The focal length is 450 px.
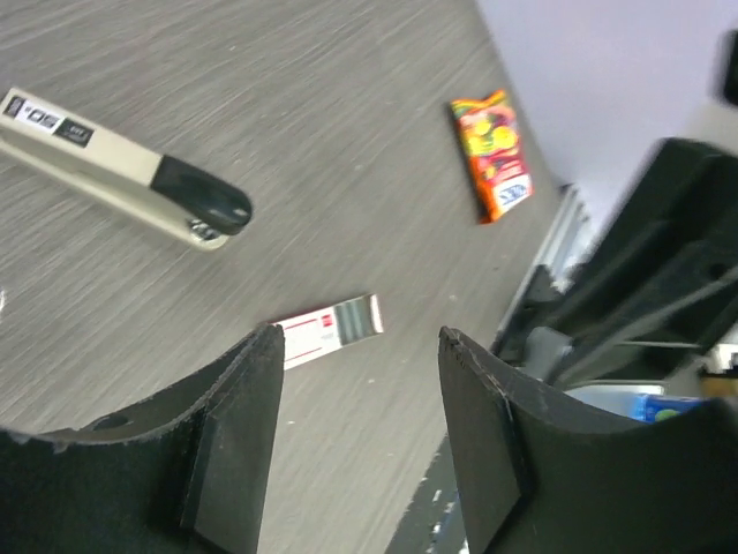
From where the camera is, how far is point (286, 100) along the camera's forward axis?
40.1cm

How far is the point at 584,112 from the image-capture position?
70.9 cm

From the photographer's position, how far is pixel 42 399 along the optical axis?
26.3cm

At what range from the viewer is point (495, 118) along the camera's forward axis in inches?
22.98

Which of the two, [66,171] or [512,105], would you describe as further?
[512,105]

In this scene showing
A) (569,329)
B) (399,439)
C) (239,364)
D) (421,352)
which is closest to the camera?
(239,364)

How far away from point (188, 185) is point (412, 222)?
27.5cm

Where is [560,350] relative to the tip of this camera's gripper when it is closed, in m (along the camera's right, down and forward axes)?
(0.083, 0.011, 0.039)

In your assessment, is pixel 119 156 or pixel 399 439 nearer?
pixel 119 156

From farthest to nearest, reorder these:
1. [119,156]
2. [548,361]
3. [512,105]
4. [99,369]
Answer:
[512,105]
[99,369]
[119,156]
[548,361]

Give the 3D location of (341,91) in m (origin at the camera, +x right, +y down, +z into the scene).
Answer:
(-0.028, -0.186, 0.447)

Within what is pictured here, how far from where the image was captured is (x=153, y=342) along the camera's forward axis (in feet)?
1.010

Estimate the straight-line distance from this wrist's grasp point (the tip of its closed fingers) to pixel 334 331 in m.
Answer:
0.255

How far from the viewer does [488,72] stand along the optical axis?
0.646m

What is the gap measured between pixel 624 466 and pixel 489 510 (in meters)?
0.049

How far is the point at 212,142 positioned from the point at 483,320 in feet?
1.274

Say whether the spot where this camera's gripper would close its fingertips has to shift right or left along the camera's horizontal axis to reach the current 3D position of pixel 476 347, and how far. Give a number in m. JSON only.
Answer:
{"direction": "right", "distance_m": 0.031}

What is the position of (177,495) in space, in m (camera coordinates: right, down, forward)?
(-0.028, 0.031, 0.065)

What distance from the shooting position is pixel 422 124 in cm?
53.1

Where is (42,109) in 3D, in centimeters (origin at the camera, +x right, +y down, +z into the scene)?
(-18.1, -9.4, 24.7)

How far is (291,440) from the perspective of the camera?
0.374 meters

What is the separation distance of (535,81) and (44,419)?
749 millimetres

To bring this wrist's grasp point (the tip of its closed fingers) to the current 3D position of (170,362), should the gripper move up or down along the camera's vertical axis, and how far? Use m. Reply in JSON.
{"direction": "down", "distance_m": 0.040}

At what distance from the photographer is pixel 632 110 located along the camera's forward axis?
0.673m

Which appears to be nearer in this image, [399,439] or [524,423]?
[524,423]

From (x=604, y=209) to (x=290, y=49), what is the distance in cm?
65.0

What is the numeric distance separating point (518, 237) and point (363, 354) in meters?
0.343
